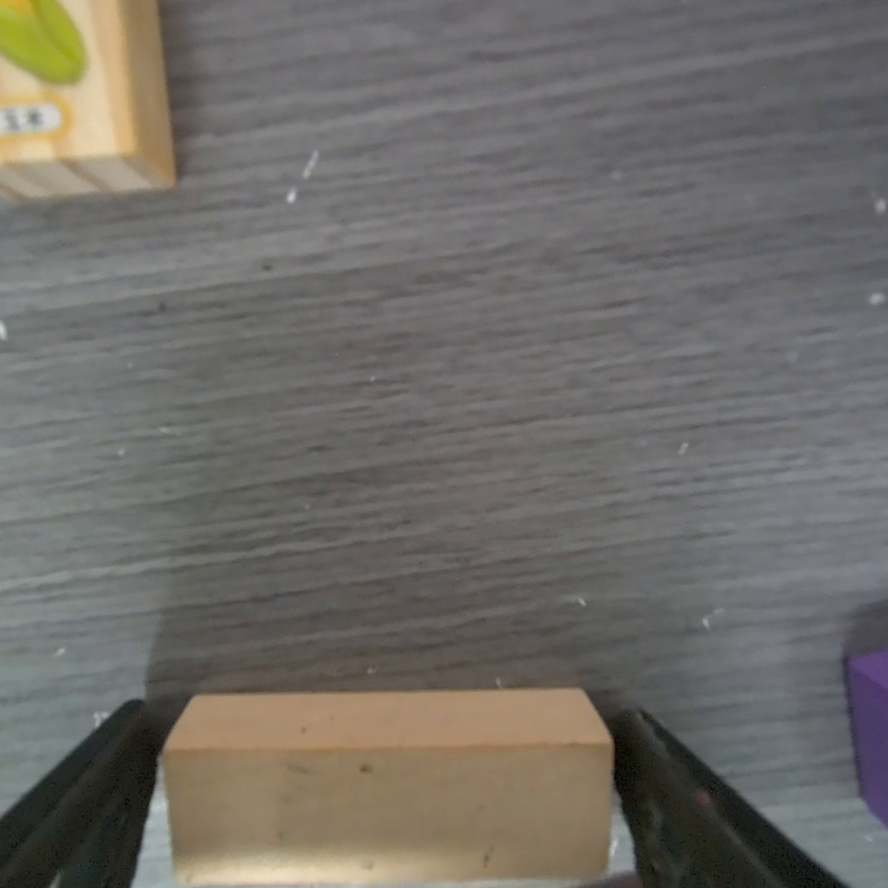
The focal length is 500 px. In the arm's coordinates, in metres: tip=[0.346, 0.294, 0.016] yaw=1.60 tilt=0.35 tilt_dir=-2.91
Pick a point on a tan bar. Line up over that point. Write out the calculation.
Tan bar: pixel (387, 785)
Where the gripper would land: (385, 733)
Gap right in the picture ≈ 0.001 m
Gap up in the picture ≈ 0.001 m
Picture right, in the arm's axes = (cos(yaw), sin(yaw)) = (cos(1.60), sin(1.60)) = (-0.029, 1.000)
Picture up, in the arm's axes = (-sin(yaw), cos(yaw)) = (-1.000, -0.029)
Move = gap right * picture right + gap up * picture up = 0.001 * (-0.029, 1.000) + 0.001 * (-1.000, -0.029) = (-0.001, 0.001) m
Goal = tip + move = (0.346, 0.294) + (-0.001, 0.001) = (0.345, 0.295) m
Distance to move = sqrt((-0.001)^2 + 0.001^2) = 0.001 m
Lined up before moving (within 0.02 m)? 0.001 < 0.02, so yes
